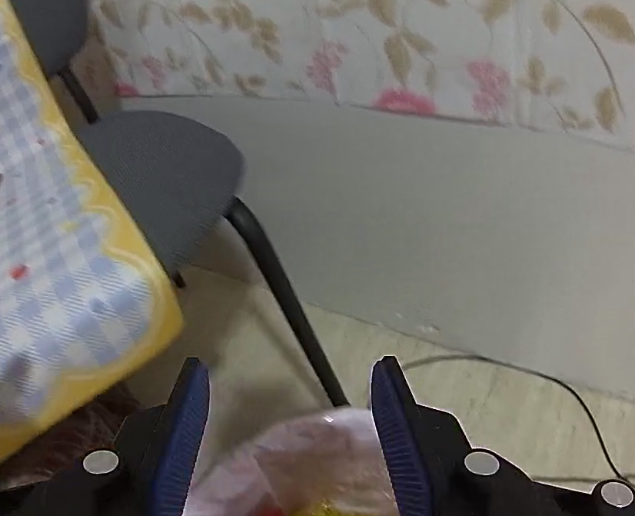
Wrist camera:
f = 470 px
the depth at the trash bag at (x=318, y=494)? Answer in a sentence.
From the lens, the trash bag at (x=318, y=494) is about 16.5 inches away.
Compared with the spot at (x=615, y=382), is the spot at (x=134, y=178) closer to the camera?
yes
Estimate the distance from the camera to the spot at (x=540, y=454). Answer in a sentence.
The z-distance from the camera to the spot at (x=540, y=454) is 23.4 inches.
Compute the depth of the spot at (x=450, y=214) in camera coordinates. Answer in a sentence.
The spot at (x=450, y=214) appears at a camera distance of 22.8 inches.
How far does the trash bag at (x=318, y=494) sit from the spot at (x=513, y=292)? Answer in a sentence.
The distance separating the spot at (x=513, y=292) and the trash bag at (x=318, y=494) is roughly 14.5 inches.
